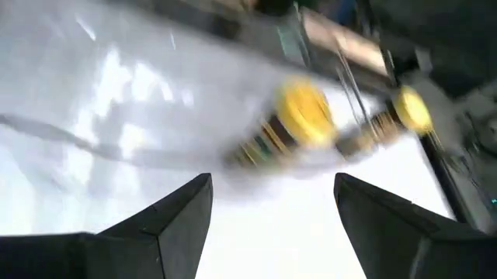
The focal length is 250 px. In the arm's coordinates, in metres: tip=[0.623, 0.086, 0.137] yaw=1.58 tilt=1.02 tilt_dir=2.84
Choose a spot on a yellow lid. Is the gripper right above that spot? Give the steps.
Yellow lid: pixel (303, 109)
Going straight down, the gripper lands at: (193, 241)
Offset right in the image: about 0.037 m
Offset up in the image: about 0.069 m
Image right, in the arm's axes = (cos(yaw), sin(yaw)) = (cos(1.58), sin(1.58)) = (-0.009, 1.000)
Image up, in the arm's axes = (-sin(yaw), cos(yaw)) = (-1.000, -0.009)
Move = offset right * image right + offset up * image up = 0.037 * (-0.009, 1.000) + 0.069 * (-1.000, -0.009) = (-0.069, 0.036) m
Goal = tip + move = (0.623, 0.086) + (-0.069, 0.036) = (0.554, 0.122) m
Distance to move = sqrt((-0.069)^2 + 0.036^2) = 0.078 m
Lined up (within 0.02 m)? 0.078 >= 0.02, so no
